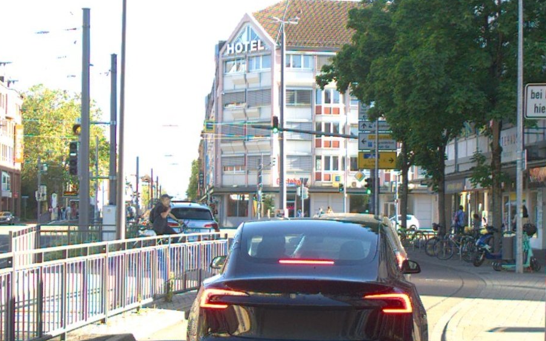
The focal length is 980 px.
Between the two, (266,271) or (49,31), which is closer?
(266,271)

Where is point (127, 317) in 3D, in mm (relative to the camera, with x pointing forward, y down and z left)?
(12173, 1764, 1831)

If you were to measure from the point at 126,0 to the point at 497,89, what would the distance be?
1850 centimetres

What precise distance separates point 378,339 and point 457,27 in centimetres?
2226

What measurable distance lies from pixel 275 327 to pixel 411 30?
84.3ft

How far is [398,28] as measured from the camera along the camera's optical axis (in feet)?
106

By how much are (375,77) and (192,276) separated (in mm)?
20171

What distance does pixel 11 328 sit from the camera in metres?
8.63

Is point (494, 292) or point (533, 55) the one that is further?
point (533, 55)

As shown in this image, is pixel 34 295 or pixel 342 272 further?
pixel 34 295

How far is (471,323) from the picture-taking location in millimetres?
13290

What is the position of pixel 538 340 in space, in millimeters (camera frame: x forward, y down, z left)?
(11676, 1934, -3157)

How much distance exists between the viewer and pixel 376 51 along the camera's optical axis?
116ft

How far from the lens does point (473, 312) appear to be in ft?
48.7

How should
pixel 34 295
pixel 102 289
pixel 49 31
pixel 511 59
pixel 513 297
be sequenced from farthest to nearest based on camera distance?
pixel 511 59 → pixel 49 31 → pixel 513 297 → pixel 102 289 → pixel 34 295

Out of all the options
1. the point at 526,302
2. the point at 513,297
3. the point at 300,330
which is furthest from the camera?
the point at 513,297

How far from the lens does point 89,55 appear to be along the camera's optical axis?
25.9 meters

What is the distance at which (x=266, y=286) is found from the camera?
686cm

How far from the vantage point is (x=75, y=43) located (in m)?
27.7

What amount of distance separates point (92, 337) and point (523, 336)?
528 centimetres

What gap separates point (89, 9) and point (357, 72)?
1430 centimetres

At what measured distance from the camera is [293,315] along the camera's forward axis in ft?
22.3

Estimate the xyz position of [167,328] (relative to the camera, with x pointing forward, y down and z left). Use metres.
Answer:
(12.21, 1.89, 1.33)
